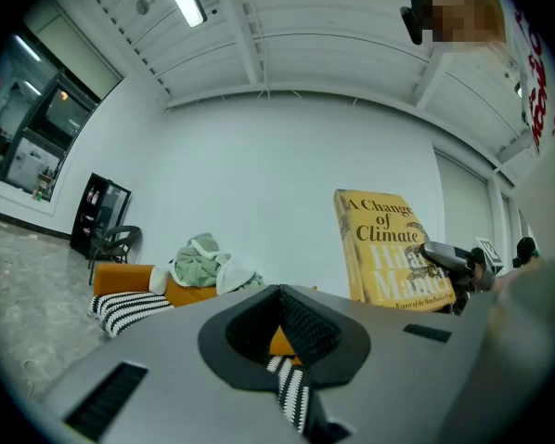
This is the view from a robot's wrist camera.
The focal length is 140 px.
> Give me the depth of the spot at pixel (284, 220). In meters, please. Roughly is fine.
1.00 m
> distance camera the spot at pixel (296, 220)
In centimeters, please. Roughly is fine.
99 cm
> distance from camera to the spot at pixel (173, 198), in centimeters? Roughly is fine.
123 cm
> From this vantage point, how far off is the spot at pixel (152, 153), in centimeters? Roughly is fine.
153 cm
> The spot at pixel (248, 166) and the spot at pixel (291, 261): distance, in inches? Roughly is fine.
34 in
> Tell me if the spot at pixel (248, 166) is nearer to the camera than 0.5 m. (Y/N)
N
